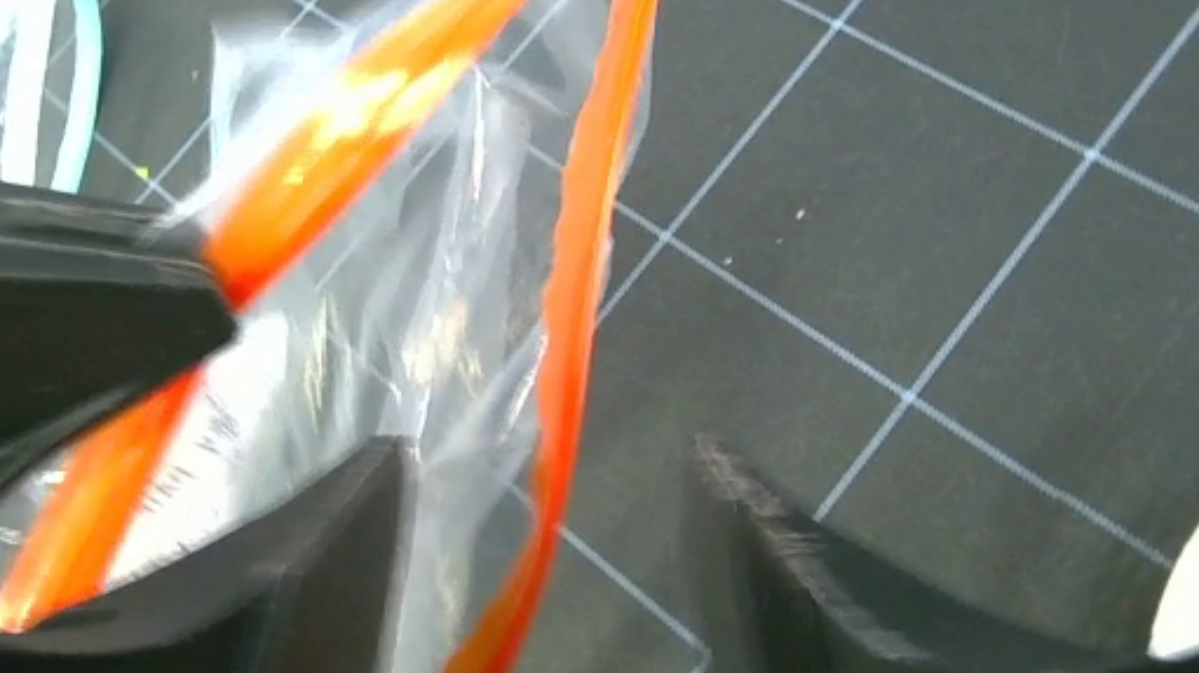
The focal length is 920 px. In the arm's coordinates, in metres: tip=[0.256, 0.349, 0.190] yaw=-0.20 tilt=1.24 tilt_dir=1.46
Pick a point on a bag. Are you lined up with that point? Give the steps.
Bag: at (407, 247)
Where the gripper would land if lowered straight down: (682, 580)
Offset right in the image ≈ -0.103 m
Offset up in the image ≈ 0.131 m
Image right, in the arm's axes = (cos(yaw), sin(yaw)) = (cos(-0.20), sin(-0.20)) = (0.980, -0.199)
Image up, in the arm's axes = (-sin(yaw), cos(yaw)) = (0.199, 0.980)
Move = offset right · image right + offset up · image up = -0.103 · (0.980, -0.199) + 0.131 · (0.199, 0.980) = (-0.075, 0.149) m
Target = tip + move = (0.256, 0.349) + (-0.075, 0.149) = (0.181, 0.498) m
Distance to move = √((-0.075)² + 0.149²) = 0.167 m
Lined up (within 0.02 m)? 0.167 ≥ 0.02, so no
